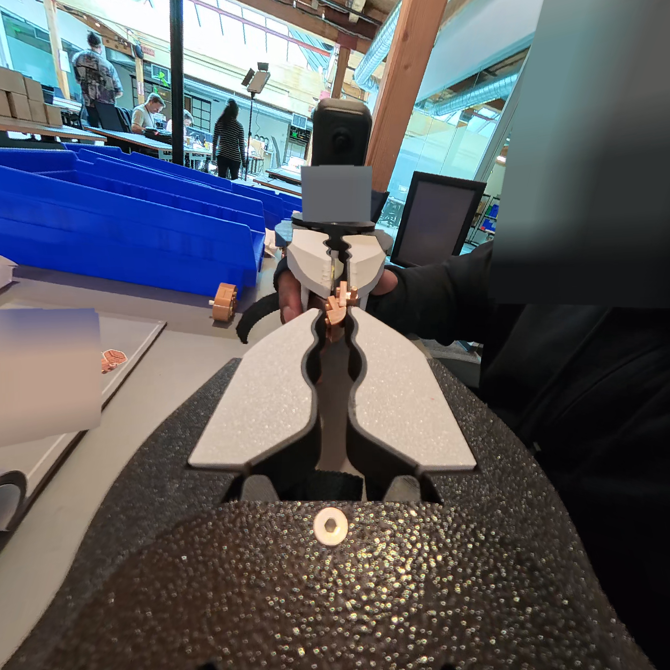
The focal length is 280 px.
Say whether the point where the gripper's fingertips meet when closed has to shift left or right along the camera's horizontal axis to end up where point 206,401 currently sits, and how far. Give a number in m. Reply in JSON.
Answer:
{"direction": "left", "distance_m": 0.035}

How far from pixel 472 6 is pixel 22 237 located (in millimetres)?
5046

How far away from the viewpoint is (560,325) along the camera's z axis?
0.27m

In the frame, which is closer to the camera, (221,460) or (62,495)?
(221,460)

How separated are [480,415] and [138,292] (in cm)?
37.6

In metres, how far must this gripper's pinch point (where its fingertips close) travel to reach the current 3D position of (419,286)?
0.27

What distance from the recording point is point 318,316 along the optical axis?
4.61 inches

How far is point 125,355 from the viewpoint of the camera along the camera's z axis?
0.24 m

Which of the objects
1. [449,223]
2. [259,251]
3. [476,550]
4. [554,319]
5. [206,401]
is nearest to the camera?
[476,550]

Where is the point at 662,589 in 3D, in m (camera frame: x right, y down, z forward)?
(0.185, 0.144, 0.159)

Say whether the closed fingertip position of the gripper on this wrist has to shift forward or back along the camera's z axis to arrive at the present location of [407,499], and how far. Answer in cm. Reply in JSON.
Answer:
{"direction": "back", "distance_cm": 8.7}

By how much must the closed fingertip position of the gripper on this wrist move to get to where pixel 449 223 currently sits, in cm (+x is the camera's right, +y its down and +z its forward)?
(36.8, -34.7, 75.6)

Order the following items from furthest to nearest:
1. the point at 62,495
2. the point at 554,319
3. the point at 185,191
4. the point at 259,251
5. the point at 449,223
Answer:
the point at 449,223 → the point at 185,191 → the point at 259,251 → the point at 554,319 → the point at 62,495

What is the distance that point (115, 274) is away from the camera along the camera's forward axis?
0.33 m

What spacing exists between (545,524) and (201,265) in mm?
367

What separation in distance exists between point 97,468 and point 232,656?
17.8 cm

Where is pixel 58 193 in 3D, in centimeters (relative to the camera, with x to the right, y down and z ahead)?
(-26.9, -13.8, 27.4)

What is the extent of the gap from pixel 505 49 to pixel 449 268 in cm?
372.5

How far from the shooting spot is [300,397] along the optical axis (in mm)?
79

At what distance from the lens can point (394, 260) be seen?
107.7cm

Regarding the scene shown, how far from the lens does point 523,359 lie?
0.30 metres

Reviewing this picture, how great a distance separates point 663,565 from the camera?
0.530 feet

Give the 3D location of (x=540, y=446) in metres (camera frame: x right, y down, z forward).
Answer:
(0.188, 0.102, 0.257)

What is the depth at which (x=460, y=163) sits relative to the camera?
364.0 cm

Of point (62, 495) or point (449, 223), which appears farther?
point (449, 223)

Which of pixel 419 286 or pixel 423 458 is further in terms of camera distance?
pixel 419 286

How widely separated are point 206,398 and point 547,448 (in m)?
0.29
